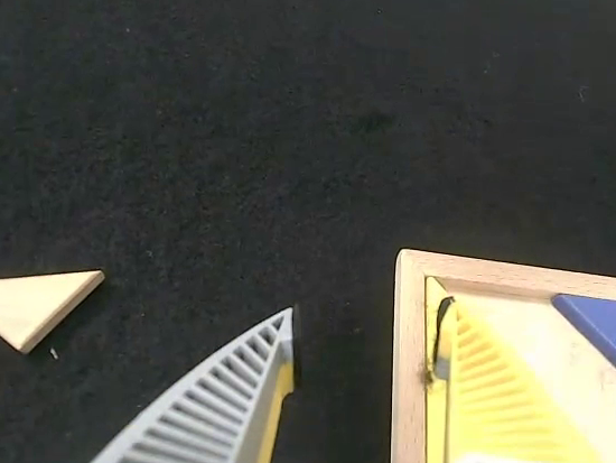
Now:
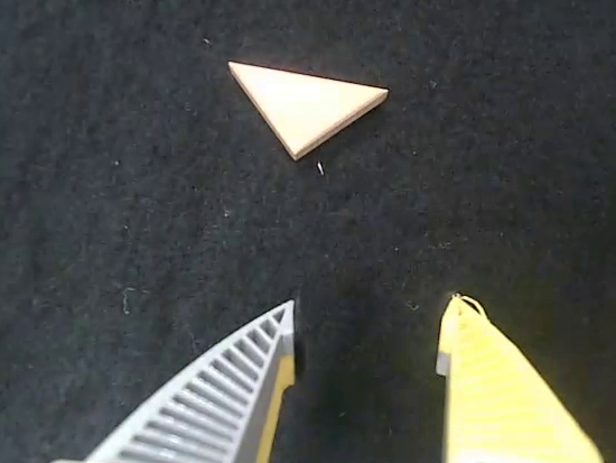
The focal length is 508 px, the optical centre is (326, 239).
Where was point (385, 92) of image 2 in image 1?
[99, 272]
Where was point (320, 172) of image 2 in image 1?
[54, 356]
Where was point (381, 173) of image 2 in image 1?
[113, 341]
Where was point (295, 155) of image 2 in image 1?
[22, 348]
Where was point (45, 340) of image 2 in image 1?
out of view
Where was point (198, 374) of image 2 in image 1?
on the gripper
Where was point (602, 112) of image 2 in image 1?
[296, 240]
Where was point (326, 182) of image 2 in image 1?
[60, 365]
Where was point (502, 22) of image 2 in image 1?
[199, 191]
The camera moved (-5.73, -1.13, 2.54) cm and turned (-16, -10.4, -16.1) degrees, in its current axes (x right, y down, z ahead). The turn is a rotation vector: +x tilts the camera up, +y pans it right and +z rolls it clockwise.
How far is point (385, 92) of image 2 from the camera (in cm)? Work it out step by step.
Match in image 1: (99, 272)
Lens distortion: small
With the camera's turn undone = (99, 272) rotated by (16, 10.4, 16.1) degrees = (215, 81)
Parallax in x = 215 - 385 = -170 px
Pixels from centre = 215 - 326 = -111 px
Depth = (focal length · move right - pixels from centre · move ahead) / parallax = (508 · (-5.73) - (-111) · 2.54) / (-170) = (-2910.84 - (-281.94)) / (-170) = -2628.9 / (-170) = 15.5 cm
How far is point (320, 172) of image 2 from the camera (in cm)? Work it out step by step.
Match in image 1: (54, 356)
Lens distortion: small
With the camera's turn undone = (54, 356) rotated by (16, 10.4, 16.1) degrees = (163, 149)
Parallax in x = 163 - 320 = -157 px
Pixels from centre = 163 - 326 = -163 px
Depth = (focal length · move right - pixels from centre · move ahead) / parallax = (508 · (-5.73) - (-163) · 2.54) / (-157) = (-2910.84 - (-414.02)) / (-157) = -2496.82 / (-157) = 15.9 cm
